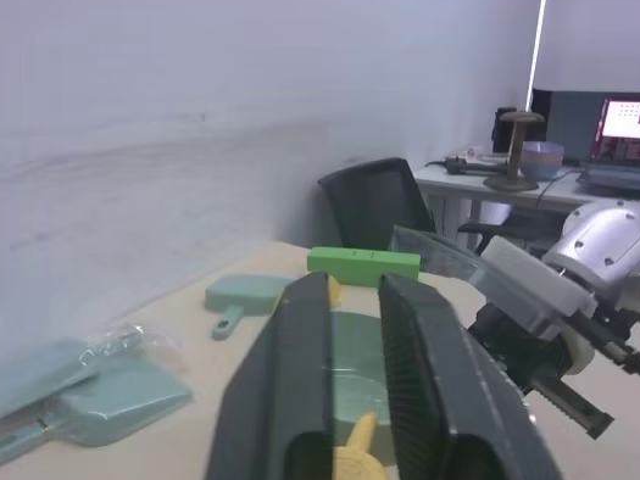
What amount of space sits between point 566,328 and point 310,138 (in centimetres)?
78.7

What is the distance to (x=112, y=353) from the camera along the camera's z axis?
1.796ft

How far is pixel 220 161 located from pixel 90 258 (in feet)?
0.872

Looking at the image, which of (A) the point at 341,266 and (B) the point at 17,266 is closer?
(B) the point at 17,266

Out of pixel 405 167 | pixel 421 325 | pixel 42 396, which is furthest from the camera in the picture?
pixel 405 167

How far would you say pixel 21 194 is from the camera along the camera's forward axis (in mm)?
555

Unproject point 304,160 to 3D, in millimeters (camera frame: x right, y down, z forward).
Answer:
(-32, -162, 988)

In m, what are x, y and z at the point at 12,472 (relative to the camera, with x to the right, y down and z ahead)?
(-0.279, 0.212, 0.423)

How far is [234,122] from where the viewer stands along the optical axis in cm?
82.1

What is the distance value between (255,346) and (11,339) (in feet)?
2.013

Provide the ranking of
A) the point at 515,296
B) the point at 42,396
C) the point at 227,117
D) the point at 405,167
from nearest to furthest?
the point at 515,296 → the point at 42,396 → the point at 227,117 → the point at 405,167

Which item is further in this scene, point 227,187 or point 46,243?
point 227,187

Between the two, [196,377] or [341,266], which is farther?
[341,266]

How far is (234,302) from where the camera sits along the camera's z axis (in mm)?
719

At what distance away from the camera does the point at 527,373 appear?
280mm

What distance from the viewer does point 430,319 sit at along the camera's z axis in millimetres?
74

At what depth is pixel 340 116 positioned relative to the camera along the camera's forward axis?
106.6 centimetres

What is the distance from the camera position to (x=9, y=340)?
559mm

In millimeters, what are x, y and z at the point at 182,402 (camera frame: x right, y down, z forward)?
(-144, 171, 497)

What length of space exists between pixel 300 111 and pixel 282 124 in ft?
0.195

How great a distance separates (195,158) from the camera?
2.482ft

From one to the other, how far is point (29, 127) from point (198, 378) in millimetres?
348

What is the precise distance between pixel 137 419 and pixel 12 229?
27.2 centimetres
